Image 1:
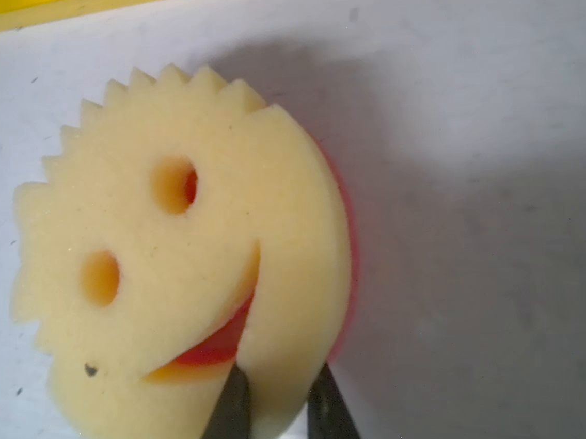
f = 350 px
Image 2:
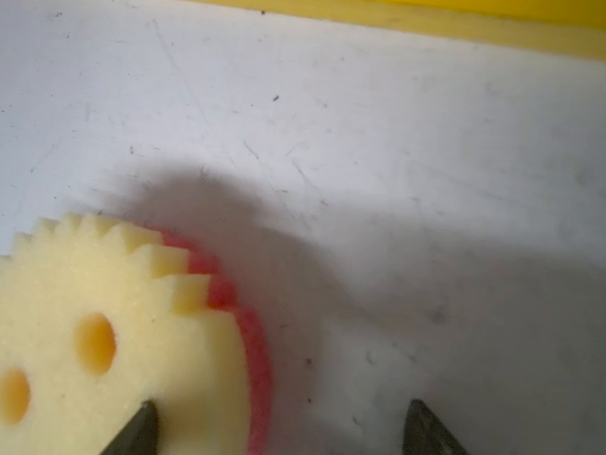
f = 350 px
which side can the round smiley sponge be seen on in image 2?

left

